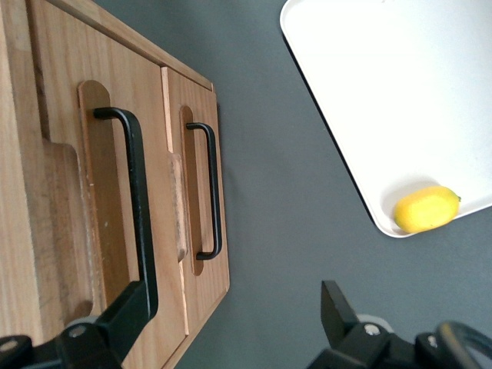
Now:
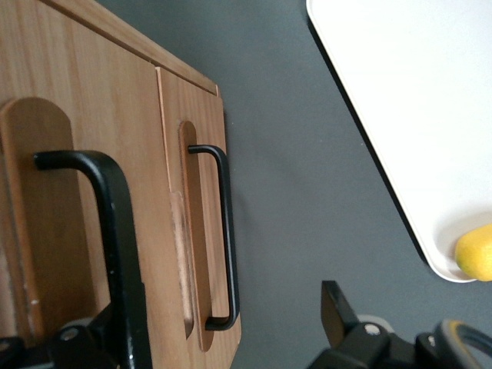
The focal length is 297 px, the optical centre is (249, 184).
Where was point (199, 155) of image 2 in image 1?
[194, 131]
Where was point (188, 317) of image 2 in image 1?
[184, 247]
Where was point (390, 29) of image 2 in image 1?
[343, 41]
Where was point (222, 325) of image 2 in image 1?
[209, 255]
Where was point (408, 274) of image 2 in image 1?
[361, 233]
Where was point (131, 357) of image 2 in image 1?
moved
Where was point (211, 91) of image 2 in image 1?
[207, 87]
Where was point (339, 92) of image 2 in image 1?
[306, 89]
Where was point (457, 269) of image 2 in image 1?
[398, 228]
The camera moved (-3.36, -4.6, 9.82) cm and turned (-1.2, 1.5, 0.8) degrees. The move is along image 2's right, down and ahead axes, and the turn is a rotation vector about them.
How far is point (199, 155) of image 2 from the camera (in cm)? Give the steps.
Match in image 1: (194, 131)
Lens distortion: small
Without the rotation = (194, 131) rotated by (1.2, -1.5, -0.8) degrees = (185, 125)
Shift in y = 125 - 155 = -30 px
Pixels from centre = 125 - 184 = -59 px
Depth = (focal length · move down - pixels from centre · move ahead) / shift = (297 · (-4.6) - (-59) · 9.82) / (-30) = (-1366.2 - (-579.38)) / (-30) = -786.82 / (-30) = 26.2 cm
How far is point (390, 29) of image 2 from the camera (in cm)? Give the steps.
Match in image 1: (343, 41)
Lens distortion: small
Without the rotation = (343, 41) rotated by (1.2, -1.5, -0.8) degrees = (333, 33)
Shift in x = 333 - 390 = -57 px
Pixels from centre = 333 - 249 = 84 px
Depth = (focal length · move right - pixels from centre · move ahead) / shift = (297 · (-3.36) - 84 · 9.82) / (-57) = (-997.92 - 824.88) / (-57) = -1822.8 / (-57) = 32.0 cm
